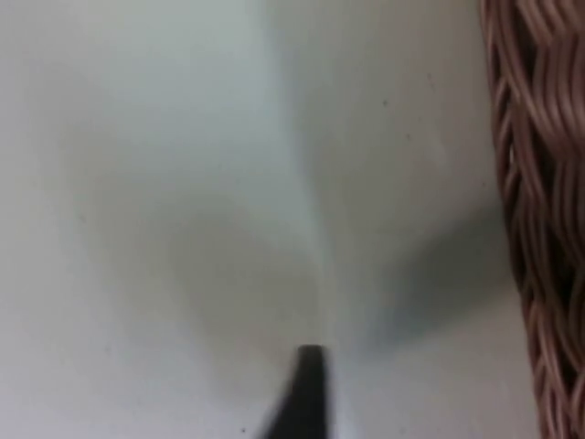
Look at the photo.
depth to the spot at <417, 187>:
5.2 inches
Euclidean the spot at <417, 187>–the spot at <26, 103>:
3.4 inches
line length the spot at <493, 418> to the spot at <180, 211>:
3.8 inches
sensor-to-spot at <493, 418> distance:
5.8 inches
